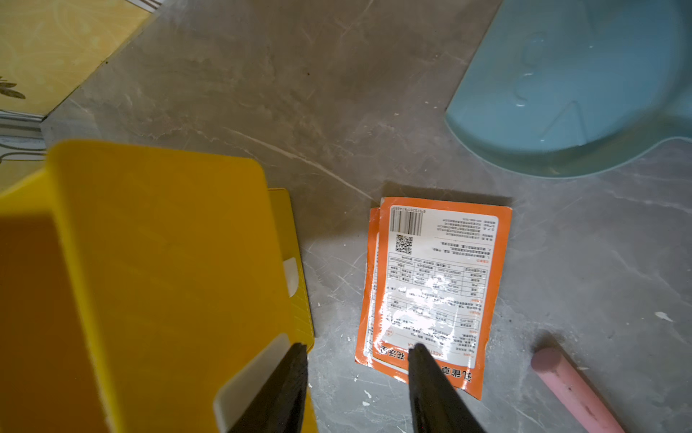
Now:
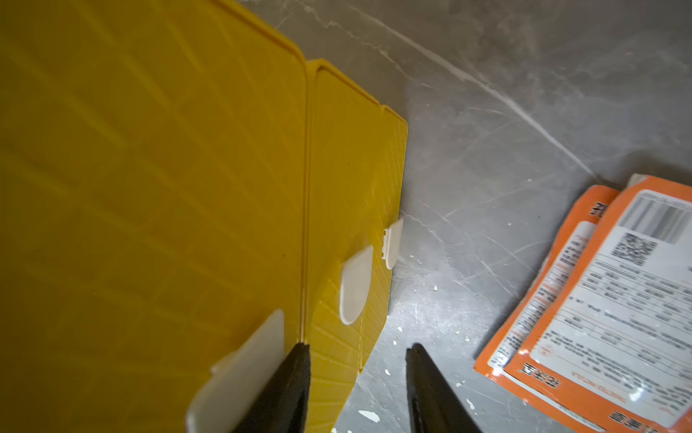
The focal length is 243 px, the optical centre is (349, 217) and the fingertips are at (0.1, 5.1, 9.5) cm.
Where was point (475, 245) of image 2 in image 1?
[331, 265]
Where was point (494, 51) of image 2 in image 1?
[302, 137]
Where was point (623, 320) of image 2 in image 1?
[419, 295]
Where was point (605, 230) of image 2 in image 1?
[385, 235]
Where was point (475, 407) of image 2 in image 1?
[371, 395]
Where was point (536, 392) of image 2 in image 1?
[396, 367]
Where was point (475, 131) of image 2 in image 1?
[307, 188]
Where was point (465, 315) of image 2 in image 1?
[341, 320]
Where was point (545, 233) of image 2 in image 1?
[365, 246]
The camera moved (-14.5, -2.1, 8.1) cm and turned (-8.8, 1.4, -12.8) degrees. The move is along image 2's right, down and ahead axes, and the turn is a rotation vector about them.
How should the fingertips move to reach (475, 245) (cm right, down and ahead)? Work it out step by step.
Match in image 1: (331, 265)
Lens distortion: small
Without the rotation = (331, 265) rotated by (8.8, -1.4, 12.8) degrees = (319, 222)
Shift in x = 319 - 475 = -156 px
Pixels from centre = 319 - 349 = -30 px
Depth = (focal length * move right - pixels from centre * move ahead) / shift = (243 * (-14.5) - (-30) * 8.1) / (-156) = (-3523.5 - (-243)) / (-156) = -3280.5 / (-156) = 21.0 cm
Right of the camera ~ 10.9 cm
Down from the camera ~ 2.2 cm
From the fingertips = (right, down, depth) - fingertips = (10.9, 2.2, 21.0) - (0.1, 5.1, 9.5) = (10.8, -2.9, 11.5) cm
Between the fingers? no
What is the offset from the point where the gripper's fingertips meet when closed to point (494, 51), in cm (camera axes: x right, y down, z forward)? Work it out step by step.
Match in image 1: (302, 137)
Lens distortion: small
Without the rotation = (302, 137) rotated by (8.8, -1.4, 12.8) degrees = (317, 83)
Shift in x = 317 - 494 = -177 px
Pixels from centre = 317 - 349 = -32 px
Depth = (focal length * move right - pixels from centre * move ahead) / shift = (243 * (-14.5) - (-32) * 8.1) / (-177) = (-3523.5 - (-259.2)) / (-177) = -3264.3 / (-177) = 18.4 cm
Right of the camera ~ 11.0 cm
Down from the camera ~ -11.7 cm
From the fingertips = (right, down, depth) - fingertips = (11.0, -11.7, 18.4) - (0.1, 5.1, 9.5) = (10.9, -16.8, 8.9) cm
Between the fingers? no
